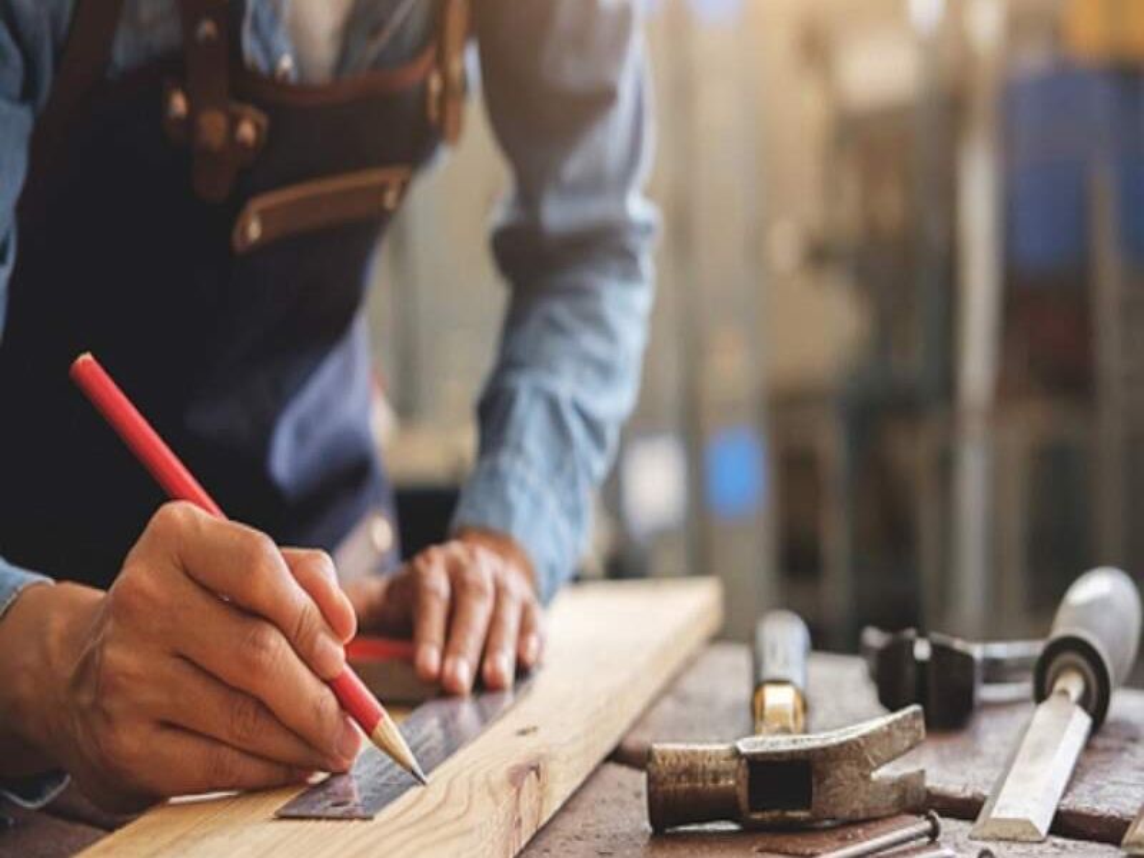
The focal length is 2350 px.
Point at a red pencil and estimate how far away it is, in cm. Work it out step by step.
Position in the image: (199, 495)
Edges: (79, 358), (422, 782)
Size in pixels = √((422 - 79)² + (782 - 358)²) = 545 px
True size ≈ 19.4 cm
Distance from the camera = focal length · true size / size in pixels = 2350 · 19.4 / 545 = 83.7 cm
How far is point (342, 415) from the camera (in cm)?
115.5
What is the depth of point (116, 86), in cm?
97.7
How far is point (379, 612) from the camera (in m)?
1.01
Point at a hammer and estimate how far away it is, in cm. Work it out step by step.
Position in the image: (785, 757)
Edges: (648, 777), (923, 737)
Size in pixels = √((923 - 648)² + (777 - 737)²) = 278 px
True size ≈ 9.7 cm
Distance from the camera = focal length · true size / size in pixels = 2350 · 9.7 / 278 = 82.0 cm
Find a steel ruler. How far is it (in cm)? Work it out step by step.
Position in the image: (383, 774)
Edges: (280, 817), (526, 679)
Size in pixels = √((526 - 280)² + (817 - 679)²) = 282 px
True size ≈ 10.3 cm
Distance from the camera = focal length · true size / size in pixels = 2350 · 10.3 / 282 = 85.8 cm
